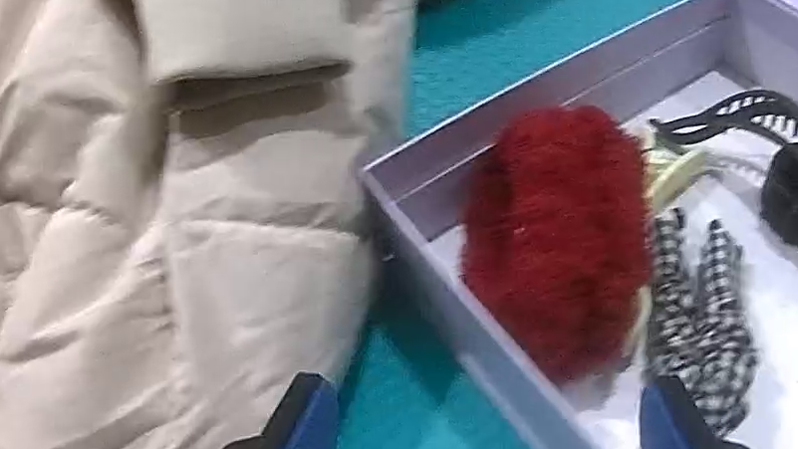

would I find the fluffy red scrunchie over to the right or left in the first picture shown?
right
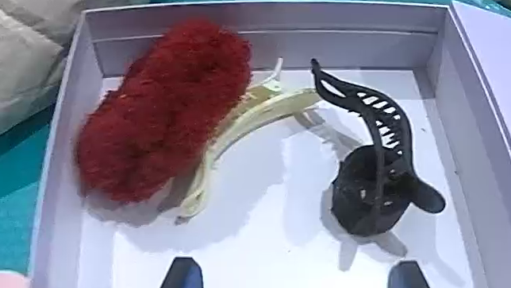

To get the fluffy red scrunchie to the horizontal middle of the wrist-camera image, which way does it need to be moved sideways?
right
